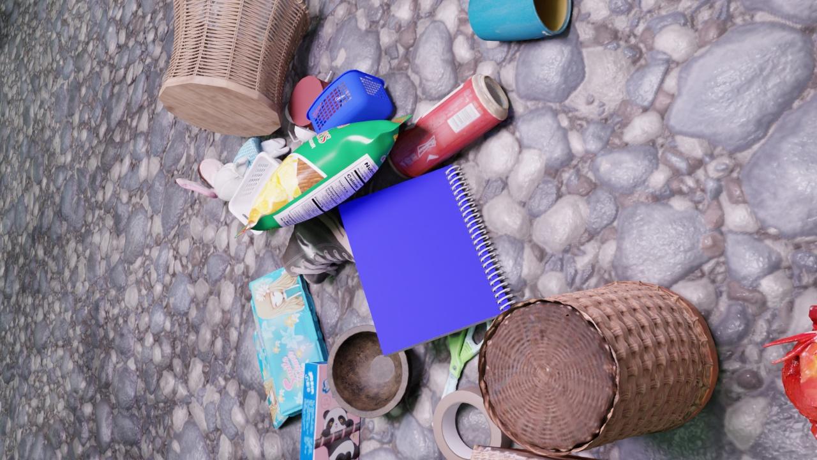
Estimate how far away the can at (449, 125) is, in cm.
76.7
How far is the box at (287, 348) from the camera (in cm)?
94.8
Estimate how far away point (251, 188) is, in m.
0.980
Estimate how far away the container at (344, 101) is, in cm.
87.0
